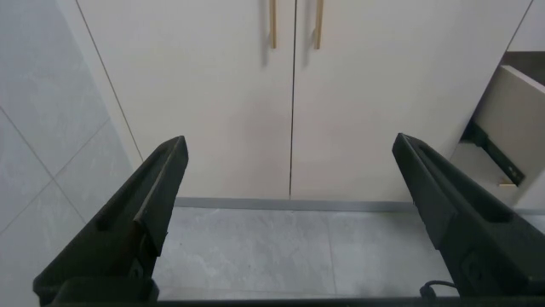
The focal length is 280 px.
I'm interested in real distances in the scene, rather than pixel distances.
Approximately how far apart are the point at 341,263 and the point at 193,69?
646mm

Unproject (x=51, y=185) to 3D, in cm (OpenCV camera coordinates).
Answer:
(-40.6, 5.1, 52.0)

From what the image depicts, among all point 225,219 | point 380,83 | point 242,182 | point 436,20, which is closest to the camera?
point 436,20

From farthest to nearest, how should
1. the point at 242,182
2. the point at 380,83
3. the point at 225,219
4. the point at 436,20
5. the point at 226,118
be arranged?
1. the point at 225,219
2. the point at 242,182
3. the point at 226,118
4. the point at 380,83
5. the point at 436,20

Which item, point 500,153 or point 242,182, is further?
point 242,182

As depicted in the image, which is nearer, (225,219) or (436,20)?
(436,20)

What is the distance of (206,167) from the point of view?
2.503ft

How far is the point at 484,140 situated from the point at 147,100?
2.441ft

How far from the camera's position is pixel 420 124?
643 millimetres

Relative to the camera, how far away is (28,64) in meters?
0.463

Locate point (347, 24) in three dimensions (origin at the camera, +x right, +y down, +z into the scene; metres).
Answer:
(0.141, -0.244, 0.510)

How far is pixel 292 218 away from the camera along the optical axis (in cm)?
91.0

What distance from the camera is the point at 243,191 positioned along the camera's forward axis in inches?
32.38

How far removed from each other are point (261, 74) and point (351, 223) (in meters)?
0.567

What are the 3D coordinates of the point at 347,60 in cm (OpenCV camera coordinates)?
(15.4, -19.3, 55.5)

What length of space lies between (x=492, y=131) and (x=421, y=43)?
0.794ft

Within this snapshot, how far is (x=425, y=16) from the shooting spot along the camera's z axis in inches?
19.50

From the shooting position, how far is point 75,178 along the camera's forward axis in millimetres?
574

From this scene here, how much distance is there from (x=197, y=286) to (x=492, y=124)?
0.799 metres

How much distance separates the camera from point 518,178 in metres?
0.514

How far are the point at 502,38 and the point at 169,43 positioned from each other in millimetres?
627

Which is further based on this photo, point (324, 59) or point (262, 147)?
point (262, 147)

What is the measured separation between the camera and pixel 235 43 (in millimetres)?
543
